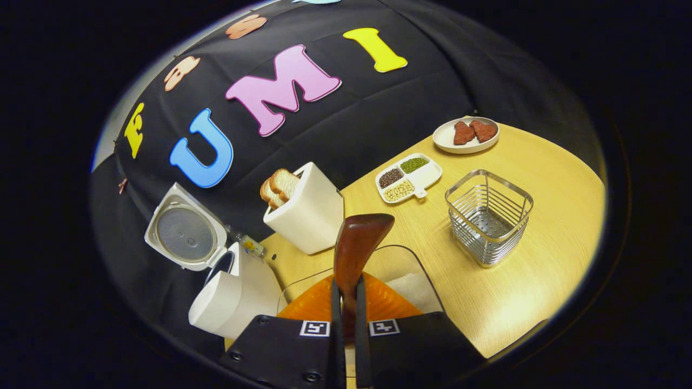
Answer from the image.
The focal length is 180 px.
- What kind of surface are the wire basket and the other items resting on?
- They are on a light wood-coloured table.
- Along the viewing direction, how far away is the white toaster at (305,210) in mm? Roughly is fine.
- 336 millimetres
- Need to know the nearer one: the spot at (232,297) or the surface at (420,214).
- The spot at (232,297)
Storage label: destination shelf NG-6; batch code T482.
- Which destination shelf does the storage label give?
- The label gives destination shelf NG-6.
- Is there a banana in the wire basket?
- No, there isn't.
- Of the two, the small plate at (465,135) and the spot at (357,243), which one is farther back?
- The small plate
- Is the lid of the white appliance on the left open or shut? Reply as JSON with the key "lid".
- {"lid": "open"}
